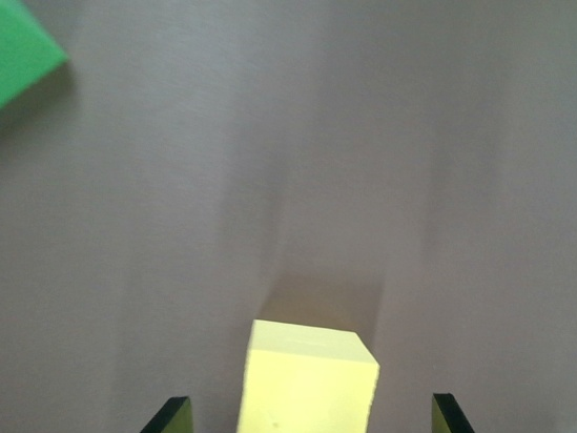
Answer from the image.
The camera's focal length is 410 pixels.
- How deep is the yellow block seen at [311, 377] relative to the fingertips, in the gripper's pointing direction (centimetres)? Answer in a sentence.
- In the pointing direction, the distance still to close between the jaws and the yellow block seen at [311, 377] is 2.6 cm.
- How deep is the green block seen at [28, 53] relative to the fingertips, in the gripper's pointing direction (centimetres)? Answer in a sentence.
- In the pointing direction, the distance still to close between the jaws and the green block seen at [28, 53] is 5.0 cm.
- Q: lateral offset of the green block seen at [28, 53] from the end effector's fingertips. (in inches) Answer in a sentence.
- The side-to-side move that centers the gripper on the green block seen at [28, 53] is 5.4 in to the left.
